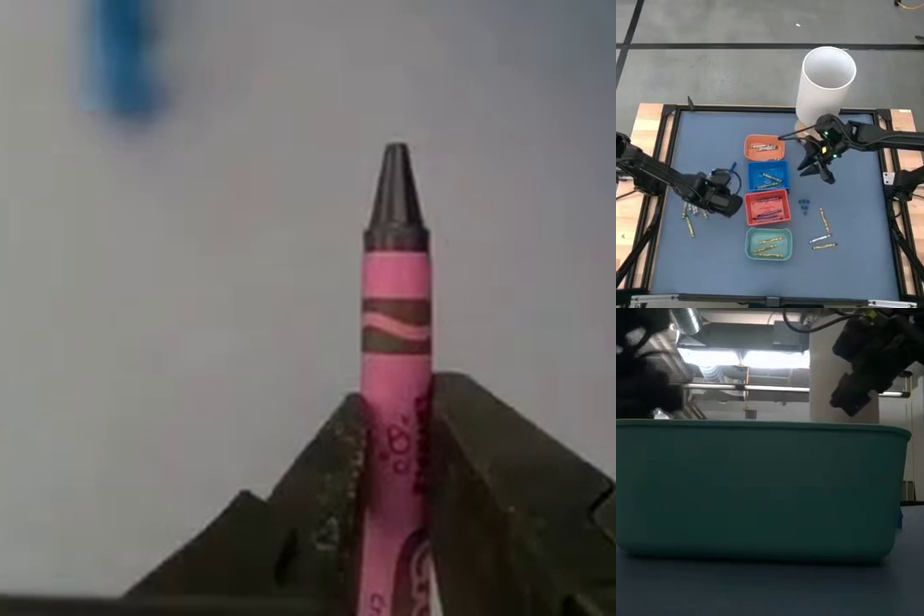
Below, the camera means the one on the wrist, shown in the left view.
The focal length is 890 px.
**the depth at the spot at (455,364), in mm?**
It's 161 millimetres away.

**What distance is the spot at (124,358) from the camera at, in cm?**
Around 16.2 centimetres.

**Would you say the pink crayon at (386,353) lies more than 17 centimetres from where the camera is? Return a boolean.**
False

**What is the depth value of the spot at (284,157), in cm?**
I'd estimate 16.6 centimetres.

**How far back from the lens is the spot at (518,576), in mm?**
66 millimetres, roughly.

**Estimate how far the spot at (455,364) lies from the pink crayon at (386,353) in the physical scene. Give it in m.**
They're about 0.066 metres apart.

